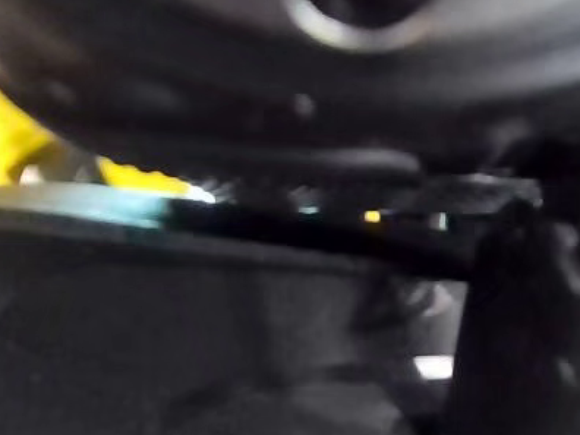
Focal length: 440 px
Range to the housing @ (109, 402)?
118 millimetres
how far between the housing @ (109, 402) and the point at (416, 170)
102 millimetres
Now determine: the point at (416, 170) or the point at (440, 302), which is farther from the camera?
the point at (440, 302)
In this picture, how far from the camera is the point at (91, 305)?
109 millimetres
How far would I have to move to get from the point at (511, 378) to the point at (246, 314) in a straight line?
61 millimetres
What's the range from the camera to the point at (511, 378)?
53 millimetres
